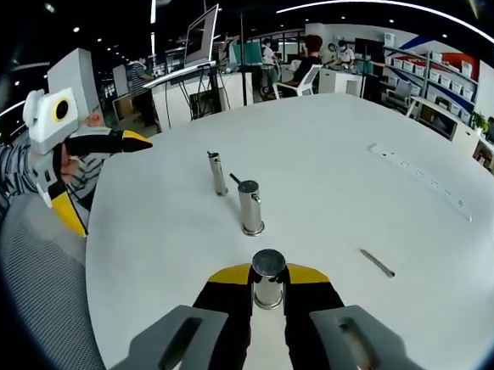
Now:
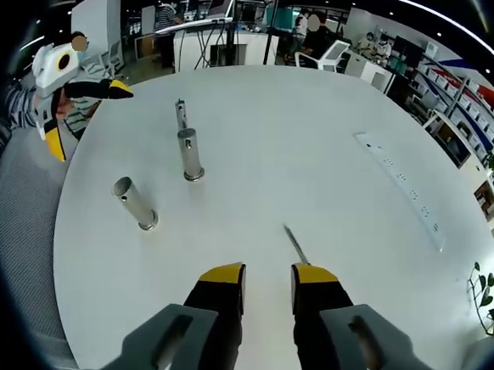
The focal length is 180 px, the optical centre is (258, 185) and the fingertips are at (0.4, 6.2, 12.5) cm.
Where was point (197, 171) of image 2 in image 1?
[258, 226]
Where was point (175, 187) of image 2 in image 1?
[237, 245]
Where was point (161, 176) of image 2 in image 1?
[213, 236]
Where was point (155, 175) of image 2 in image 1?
[204, 235]
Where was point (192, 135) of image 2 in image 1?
[256, 188]
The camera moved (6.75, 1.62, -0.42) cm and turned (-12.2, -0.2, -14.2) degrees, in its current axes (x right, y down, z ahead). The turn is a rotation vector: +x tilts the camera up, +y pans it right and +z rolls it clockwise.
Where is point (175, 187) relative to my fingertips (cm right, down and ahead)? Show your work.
Same point in image 1: (237, 245)
Lens distortion: too large to triangulate
Estimated depth ~ 20.2 cm
Right of the camera ~ -10.2 cm
Down from the camera ~ 0.2 cm
From the fingertips = (right, down, depth) - fingertips = (-10.2, 0.2, 20.2) - (0.4, 6.2, 12.5) = (-10.6, -6.0, 7.7) cm
Between the fingers? no
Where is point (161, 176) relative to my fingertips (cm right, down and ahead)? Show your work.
Same point in image 1: (213, 236)
Lens distortion: too large to triangulate
Estimated depth ~ 20.8 cm
Right of the camera ~ -12.6 cm
Down from the camera ~ -1.1 cm
From the fingertips = (right, down, depth) - fingertips = (-12.6, -1.1, 20.8) - (0.4, 6.2, 12.5) = (-13.0, -7.3, 8.3) cm
Between the fingers? no
